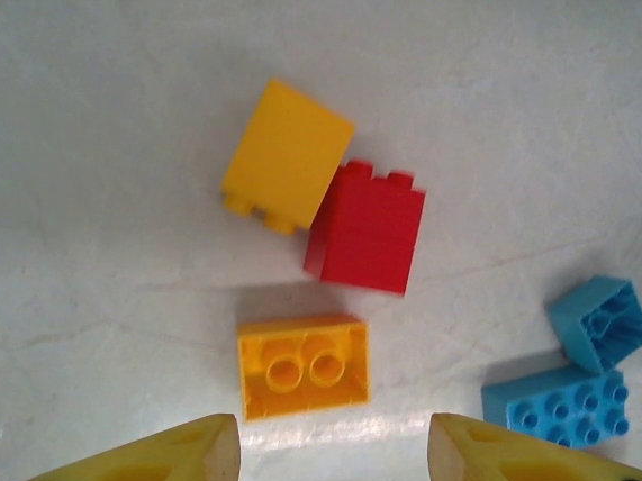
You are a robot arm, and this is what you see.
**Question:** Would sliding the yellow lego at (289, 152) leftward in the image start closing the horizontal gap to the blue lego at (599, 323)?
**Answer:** no

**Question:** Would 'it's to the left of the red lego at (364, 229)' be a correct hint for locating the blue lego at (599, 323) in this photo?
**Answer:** no

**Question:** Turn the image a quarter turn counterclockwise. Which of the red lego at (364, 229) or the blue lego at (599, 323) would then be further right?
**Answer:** the blue lego

